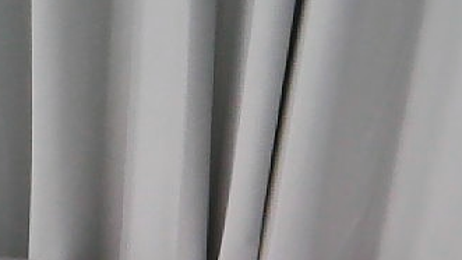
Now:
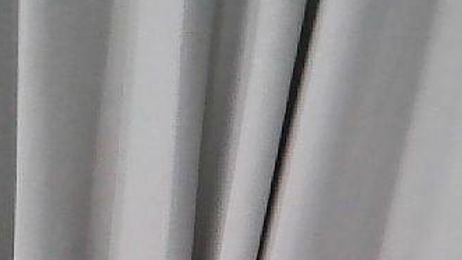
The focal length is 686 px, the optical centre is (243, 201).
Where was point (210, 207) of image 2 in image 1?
[227, 73]
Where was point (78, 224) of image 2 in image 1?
[95, 101]
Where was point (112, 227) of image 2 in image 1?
[129, 100]
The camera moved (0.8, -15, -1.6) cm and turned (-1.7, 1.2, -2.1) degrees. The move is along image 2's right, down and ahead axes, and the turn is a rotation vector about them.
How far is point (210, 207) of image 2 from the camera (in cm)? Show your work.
In image 1: (227, 73)
Lens distortion: small
Without the rotation = (227, 73) rotated by (1.7, -1.2, 2.1) degrees = (218, 51)
Parallax in y = 51 − 207 = -156 px
Pixels from centre = 51 − 201 = -150 px
Depth = (focal length × move down − pixels from centre × move ahead) ÷ parallax = (686 × (-15) − (-150) × (-1.6)) ÷ (-156) = (-10290 − 240) ÷ (-156) = -10530 ÷ (-156) = 67.5 cm
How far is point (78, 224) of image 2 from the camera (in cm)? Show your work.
In image 1: (95, 101)
Lens distortion: small
Without the rotation = (95, 101) rotated by (1.7, -1.2, 2.1) degrees = (83, 74)
Parallax in y = 74 − 224 = -150 px
Pixels from centre = 74 − 201 = -127 px
Depth = (focal length × move down − pixels from centre × move ahead) ÷ parallax = (686 × (-15) − (-127) × (-1.6)) ÷ (-150) = (-10290 − 203.2) ÷ (-150) = -10493.2 ÷ (-150) = 70.0 cm
